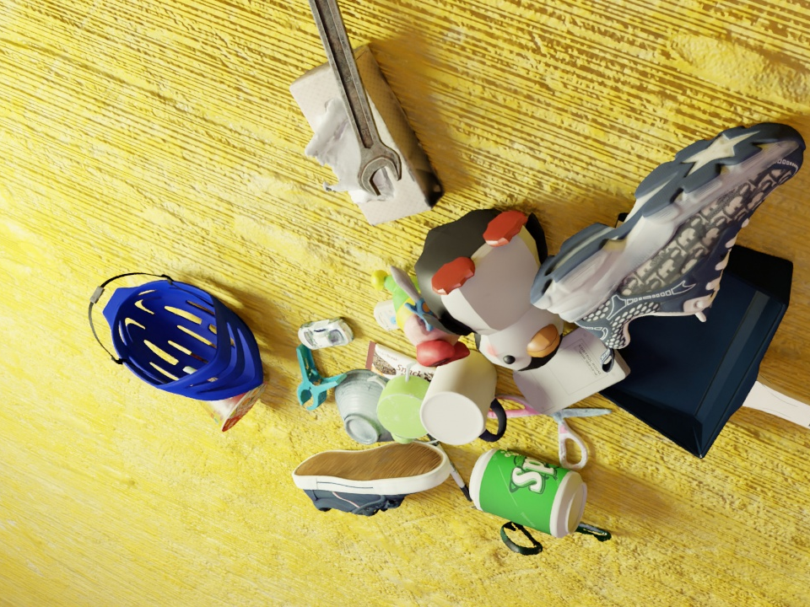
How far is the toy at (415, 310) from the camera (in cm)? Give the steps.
Opposite edges: (372, 273), (446, 364)
Real size across the line of sight ≈ 13.5 cm
Size in the image = √((446 − 372)² + (364 − 273)²) = 117 px
Focal length ≈ 770 px
Depth = focal length × real size ÷ size in the image = 770 × 13.5 ÷ 117 = 88.8 cm
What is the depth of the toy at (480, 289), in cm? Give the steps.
Opposite edges: (511, 210), (512, 370)
Real size across the line of sight ≈ 17.6 cm
Size in the image = √((512 − 511)² + (370 − 210)²) = 160 px
Depth = focal length × real size ÷ size in the image = 770 × 17.6 ÷ 160 = 84.7 cm
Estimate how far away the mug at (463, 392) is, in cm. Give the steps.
Opposite edges: (470, 351), (470, 442)
Real size across the line of sight ≈ 11.4 cm
Size in the image = 442 − 351 = 91 px
Depth = focal length × real size ÷ size in the image = 770 × 11.4 ÷ 91 = 96.5 cm
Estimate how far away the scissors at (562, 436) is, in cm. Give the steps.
Opposite edges: (496, 396), (610, 413)
Real size across the line of sight ≈ 14.8 cm
Size in the image = √((610 − 496)² + (413 − 396)²) = 115 px
Depth = focal length × real size ÷ size in the image = 770 × 14.8 ÷ 115 = 99.1 cm
